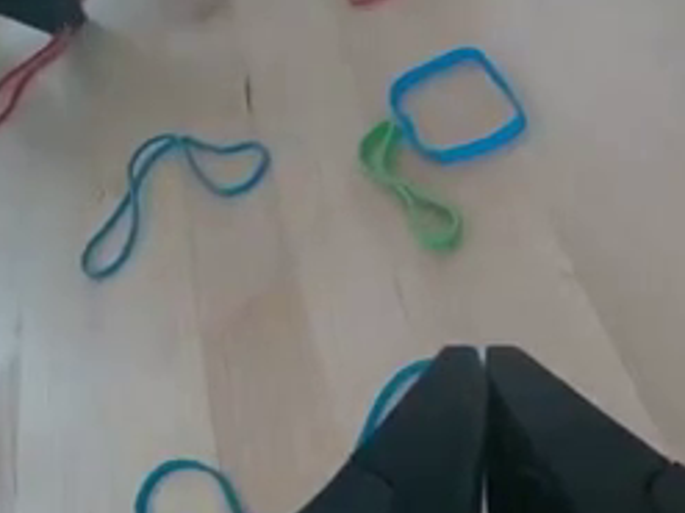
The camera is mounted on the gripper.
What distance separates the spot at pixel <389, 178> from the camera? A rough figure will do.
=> Depth: 0.36 metres.
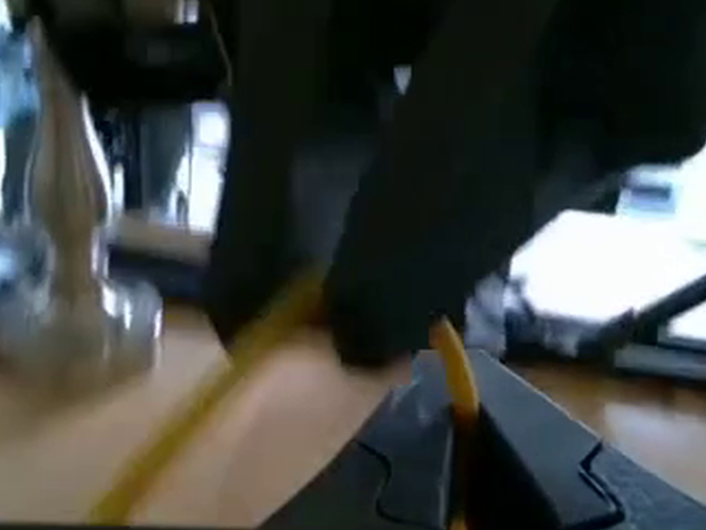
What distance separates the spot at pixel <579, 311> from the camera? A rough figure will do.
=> Depth: 0.67 metres.
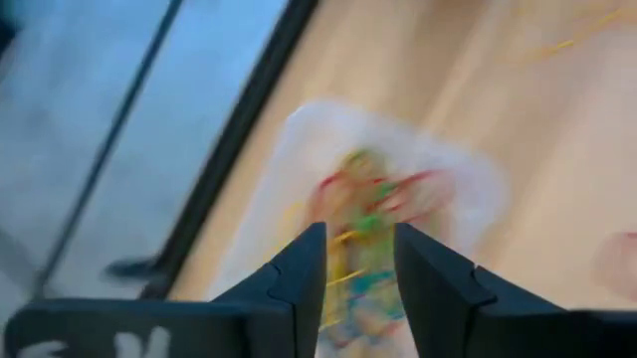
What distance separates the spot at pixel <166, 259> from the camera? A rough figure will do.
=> Depth: 0.31 metres.
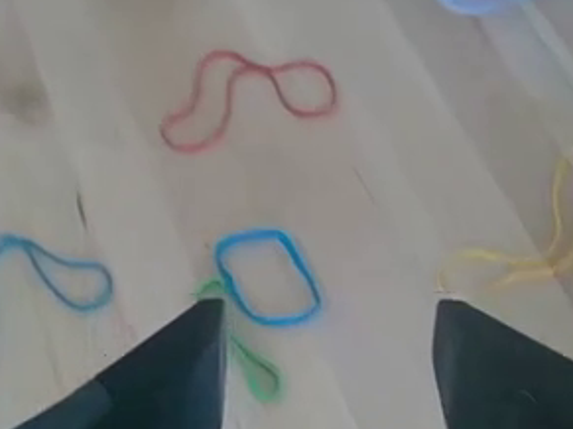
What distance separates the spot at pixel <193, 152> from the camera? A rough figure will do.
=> Depth: 0.40 metres.
